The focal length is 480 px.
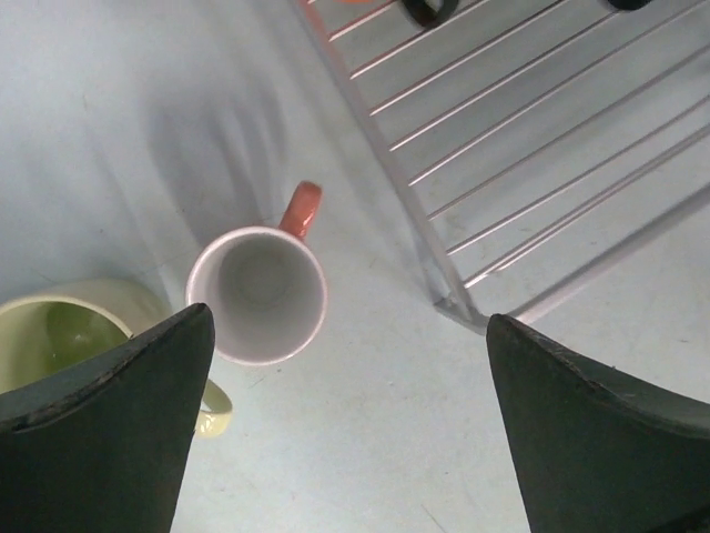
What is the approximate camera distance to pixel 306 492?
0.340m

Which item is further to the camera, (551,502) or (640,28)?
(640,28)

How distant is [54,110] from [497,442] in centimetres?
37.8

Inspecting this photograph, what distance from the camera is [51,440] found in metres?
0.071

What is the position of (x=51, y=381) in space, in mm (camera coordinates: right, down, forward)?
(-58, 22, 90)

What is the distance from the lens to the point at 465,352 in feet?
1.143

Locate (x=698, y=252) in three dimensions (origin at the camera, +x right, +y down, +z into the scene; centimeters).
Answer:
(26.9, -1.1, 37.1)

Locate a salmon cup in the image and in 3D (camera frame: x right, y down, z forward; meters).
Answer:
(260, 291), at (-0.063, 0.017, 0.319)

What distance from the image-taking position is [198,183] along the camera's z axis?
1.008ft

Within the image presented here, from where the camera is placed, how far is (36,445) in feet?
0.221

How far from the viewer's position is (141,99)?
29.7 cm

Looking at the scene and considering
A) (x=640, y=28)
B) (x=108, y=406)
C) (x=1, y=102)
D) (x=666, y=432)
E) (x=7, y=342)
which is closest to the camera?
(x=666, y=432)

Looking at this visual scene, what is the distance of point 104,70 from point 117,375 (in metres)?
0.268

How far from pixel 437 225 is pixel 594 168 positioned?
125 millimetres

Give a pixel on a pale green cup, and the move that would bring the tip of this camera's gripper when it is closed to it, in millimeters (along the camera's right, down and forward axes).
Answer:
(47, 343), offset (-186, 29, 139)

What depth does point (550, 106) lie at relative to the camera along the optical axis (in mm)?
340

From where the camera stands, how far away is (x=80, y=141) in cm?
29.4

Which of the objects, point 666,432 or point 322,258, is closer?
point 666,432

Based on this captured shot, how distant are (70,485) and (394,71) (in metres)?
0.304
